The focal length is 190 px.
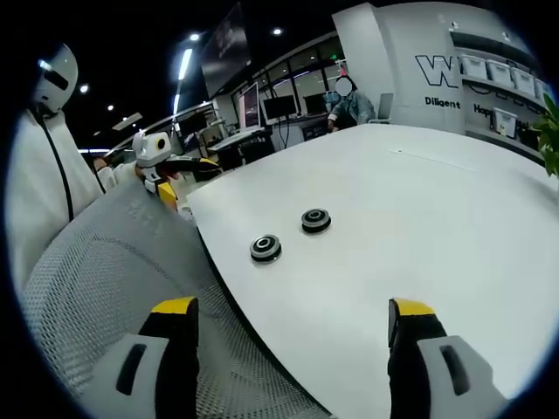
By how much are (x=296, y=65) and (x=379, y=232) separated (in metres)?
4.519

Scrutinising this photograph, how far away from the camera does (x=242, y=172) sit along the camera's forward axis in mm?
641

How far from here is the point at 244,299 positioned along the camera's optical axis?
19.6 centimetres

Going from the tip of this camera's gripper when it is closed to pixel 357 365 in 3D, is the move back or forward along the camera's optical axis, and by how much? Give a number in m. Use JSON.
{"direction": "back", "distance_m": 0.019}

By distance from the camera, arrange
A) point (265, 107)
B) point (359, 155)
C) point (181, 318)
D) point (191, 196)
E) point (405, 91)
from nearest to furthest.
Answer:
point (181, 318) < point (359, 155) < point (191, 196) < point (405, 91) < point (265, 107)

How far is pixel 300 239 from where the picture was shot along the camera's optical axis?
264 millimetres

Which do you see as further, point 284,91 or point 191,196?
point 284,91

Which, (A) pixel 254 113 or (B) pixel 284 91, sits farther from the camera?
(B) pixel 284 91

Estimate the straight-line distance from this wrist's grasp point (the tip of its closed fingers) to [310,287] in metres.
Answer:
0.073

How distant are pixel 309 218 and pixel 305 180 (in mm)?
194

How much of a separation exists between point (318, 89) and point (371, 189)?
3.933m

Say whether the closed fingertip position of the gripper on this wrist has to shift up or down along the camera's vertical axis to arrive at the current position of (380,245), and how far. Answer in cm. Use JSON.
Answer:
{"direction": "up", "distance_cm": 2.2}

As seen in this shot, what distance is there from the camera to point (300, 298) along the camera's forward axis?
0.601 ft

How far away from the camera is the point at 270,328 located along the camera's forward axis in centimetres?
15.9

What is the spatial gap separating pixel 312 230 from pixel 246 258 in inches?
4.02

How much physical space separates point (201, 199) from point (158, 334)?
1.691 feet

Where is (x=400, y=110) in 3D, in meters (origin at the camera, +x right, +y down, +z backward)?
(0.873, -0.800, -1.060)

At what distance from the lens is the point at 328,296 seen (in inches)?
6.95

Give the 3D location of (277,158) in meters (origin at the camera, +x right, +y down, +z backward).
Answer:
(-0.036, -0.214, -0.683)

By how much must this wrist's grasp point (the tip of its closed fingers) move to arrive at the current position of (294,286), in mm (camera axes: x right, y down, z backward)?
(5, 20, -73)

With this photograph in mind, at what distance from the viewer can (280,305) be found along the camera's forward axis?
0.180 metres

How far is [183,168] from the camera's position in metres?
0.362

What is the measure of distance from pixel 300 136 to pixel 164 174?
206.3cm

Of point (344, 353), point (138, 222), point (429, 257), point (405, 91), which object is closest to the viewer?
point (344, 353)

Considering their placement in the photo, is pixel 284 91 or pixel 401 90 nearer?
pixel 401 90

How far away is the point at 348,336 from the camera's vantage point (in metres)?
0.134

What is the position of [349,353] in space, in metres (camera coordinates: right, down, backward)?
(0.054, 0.120, -0.119)
